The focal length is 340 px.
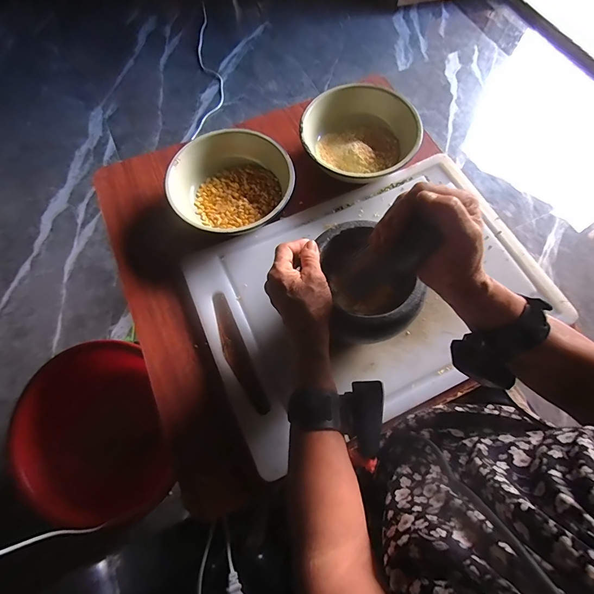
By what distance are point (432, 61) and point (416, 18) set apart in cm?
29.6

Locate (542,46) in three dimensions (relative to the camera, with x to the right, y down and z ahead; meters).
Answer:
(1.314, -1.340, 1.807)

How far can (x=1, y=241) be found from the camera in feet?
3.374

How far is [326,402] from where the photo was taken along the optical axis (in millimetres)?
317

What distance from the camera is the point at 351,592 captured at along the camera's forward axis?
9.15 inches

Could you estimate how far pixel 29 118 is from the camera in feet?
4.021

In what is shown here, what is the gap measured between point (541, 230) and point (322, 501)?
1.227 meters

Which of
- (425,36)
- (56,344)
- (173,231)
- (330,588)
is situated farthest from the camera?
(425,36)

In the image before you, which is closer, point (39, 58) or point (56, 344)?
point (56, 344)

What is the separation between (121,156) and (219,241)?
89.4 cm

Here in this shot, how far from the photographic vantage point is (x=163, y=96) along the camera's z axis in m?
1.285

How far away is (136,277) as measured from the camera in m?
0.499

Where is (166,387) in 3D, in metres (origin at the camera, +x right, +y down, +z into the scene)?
(-0.172, 0.120, 0.444)

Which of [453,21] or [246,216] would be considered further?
[453,21]

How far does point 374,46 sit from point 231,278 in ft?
4.748

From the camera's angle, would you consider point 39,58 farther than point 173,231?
Yes

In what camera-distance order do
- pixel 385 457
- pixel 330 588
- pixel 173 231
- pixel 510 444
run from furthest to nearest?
pixel 173 231 → pixel 385 457 → pixel 510 444 → pixel 330 588

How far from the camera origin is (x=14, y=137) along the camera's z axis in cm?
119.1

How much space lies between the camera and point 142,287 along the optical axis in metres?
0.495

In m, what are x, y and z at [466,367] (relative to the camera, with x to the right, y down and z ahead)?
(0.165, 0.069, 0.328)

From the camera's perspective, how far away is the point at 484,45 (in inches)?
62.51

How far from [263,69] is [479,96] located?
908 mm

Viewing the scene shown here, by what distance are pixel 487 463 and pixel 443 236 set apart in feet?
0.642
